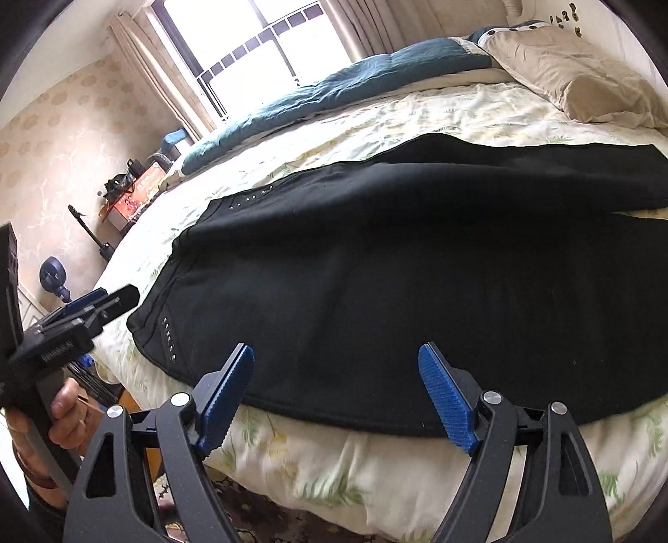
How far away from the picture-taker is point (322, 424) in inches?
5.07

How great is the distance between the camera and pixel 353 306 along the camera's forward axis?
0.576 ft

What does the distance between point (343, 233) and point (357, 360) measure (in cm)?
11.2

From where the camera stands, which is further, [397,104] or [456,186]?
[397,104]

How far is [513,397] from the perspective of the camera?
0.098m

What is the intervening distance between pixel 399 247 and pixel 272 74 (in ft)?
6.006

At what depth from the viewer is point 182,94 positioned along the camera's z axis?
132.5cm

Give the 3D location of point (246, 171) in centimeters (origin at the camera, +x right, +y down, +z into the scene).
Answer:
(-20.1, -23.3, 50.6)

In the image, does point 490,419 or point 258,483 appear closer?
point 490,419

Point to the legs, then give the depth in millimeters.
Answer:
[522, 201], 156 millimeters

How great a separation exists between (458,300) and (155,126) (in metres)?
2.568

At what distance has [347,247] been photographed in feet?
0.698

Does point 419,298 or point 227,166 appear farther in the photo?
point 227,166

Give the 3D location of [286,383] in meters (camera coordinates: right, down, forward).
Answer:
(-0.033, 0.070, 0.156)

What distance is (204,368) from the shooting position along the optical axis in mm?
191

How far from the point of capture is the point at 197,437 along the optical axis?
2.19 inches

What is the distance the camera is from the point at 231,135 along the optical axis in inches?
30.38

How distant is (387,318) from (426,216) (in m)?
0.084
